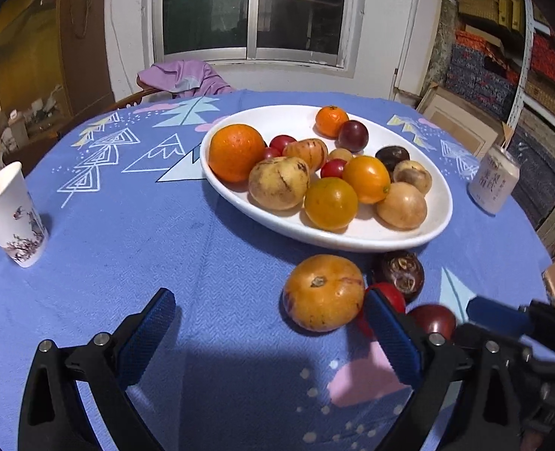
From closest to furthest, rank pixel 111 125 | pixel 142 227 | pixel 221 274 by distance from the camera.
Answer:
1. pixel 221 274
2. pixel 142 227
3. pixel 111 125

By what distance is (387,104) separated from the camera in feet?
1.553

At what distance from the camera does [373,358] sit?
115 millimetres

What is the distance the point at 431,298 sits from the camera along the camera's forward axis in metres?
0.144

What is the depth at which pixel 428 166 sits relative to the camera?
22.5 centimetres

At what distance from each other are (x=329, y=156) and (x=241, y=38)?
4.184ft

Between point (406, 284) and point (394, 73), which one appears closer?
point (406, 284)

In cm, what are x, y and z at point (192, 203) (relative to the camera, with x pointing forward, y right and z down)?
(19.3, -7.4, -1.9)

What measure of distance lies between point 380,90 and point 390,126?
1.107 meters

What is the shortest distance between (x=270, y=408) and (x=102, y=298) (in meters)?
0.131

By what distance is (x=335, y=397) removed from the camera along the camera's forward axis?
0.323ft

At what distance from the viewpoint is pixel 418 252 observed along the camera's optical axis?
0.575 ft

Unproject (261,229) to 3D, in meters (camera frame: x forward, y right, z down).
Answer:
(0.179, -0.012, 0.003)

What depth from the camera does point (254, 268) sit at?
0.154 m

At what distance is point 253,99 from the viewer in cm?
38.3

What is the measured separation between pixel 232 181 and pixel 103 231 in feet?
0.411

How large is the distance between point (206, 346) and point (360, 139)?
0.257 m

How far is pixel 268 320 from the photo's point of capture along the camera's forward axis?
0.130m

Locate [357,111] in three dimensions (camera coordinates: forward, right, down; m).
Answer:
(0.408, 0.164, -0.230)

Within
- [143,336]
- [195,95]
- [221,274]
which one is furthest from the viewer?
[195,95]

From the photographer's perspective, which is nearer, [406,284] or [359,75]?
[406,284]

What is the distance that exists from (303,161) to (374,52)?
54.28 inches
